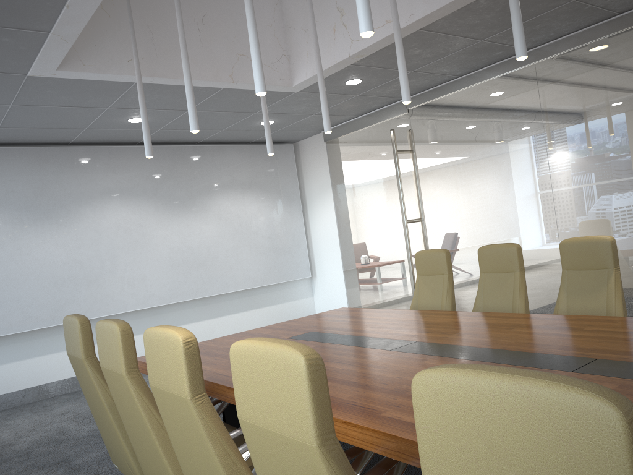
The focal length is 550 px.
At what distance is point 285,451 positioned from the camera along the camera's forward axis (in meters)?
1.58

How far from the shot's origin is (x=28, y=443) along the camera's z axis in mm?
5599

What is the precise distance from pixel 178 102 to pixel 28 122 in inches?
70.4

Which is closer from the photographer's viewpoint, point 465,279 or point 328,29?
point 328,29

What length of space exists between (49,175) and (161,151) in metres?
1.67

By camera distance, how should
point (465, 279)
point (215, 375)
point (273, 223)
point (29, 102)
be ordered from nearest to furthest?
point (215, 375) < point (29, 102) < point (465, 279) < point (273, 223)

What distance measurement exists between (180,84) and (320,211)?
4524 mm

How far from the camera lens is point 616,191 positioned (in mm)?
5788

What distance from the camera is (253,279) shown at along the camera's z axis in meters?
9.39

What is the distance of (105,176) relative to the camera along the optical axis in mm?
8042

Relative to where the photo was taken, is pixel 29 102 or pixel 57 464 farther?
pixel 29 102

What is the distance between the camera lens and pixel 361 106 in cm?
807

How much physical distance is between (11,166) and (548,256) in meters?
6.96

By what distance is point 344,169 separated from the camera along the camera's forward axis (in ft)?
30.3

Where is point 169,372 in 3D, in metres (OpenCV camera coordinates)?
(-0.59, 0.54, 2.21)

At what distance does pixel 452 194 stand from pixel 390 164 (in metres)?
1.23

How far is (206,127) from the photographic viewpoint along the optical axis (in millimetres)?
8010

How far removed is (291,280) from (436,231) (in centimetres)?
309

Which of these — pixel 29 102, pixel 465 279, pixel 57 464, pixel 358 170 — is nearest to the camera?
pixel 57 464

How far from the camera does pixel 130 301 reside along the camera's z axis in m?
8.11

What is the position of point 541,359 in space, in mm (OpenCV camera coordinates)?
(1176, 639, 2869)

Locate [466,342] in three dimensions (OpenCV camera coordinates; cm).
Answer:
(95, 67, 348)

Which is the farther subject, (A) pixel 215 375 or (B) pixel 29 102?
(B) pixel 29 102
